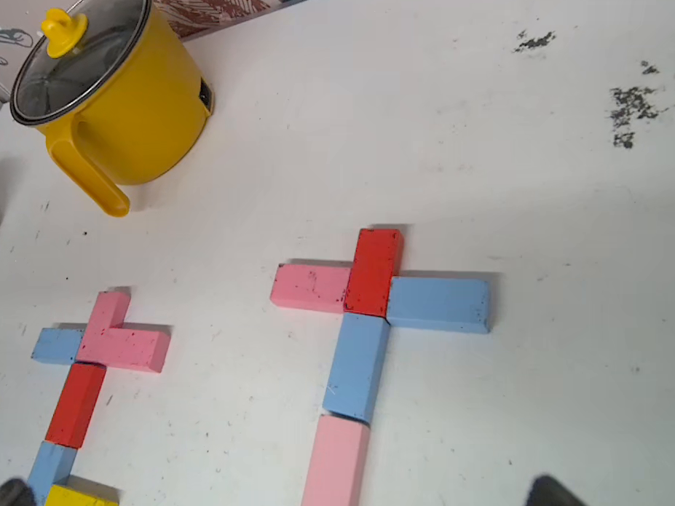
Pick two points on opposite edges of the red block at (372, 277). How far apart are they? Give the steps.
True size ≈ 6.0 cm
Edge pixels: (363, 314), (385, 228)
Size in pixels = √((385 − 363)² + (314 − 228)²) = 89 px
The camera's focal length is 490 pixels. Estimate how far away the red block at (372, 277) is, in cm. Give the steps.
Depth = focal length × true size ÷ size in pixels = 490 × 6.0 ÷ 89 = 33.0 cm
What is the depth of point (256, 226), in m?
0.43
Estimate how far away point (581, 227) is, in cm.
30.3
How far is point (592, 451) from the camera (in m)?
0.25
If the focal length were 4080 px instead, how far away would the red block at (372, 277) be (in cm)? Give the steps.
Depth = focal length × true size ÷ size in pixels = 4080 × 6.0 ÷ 89 = 275.1 cm
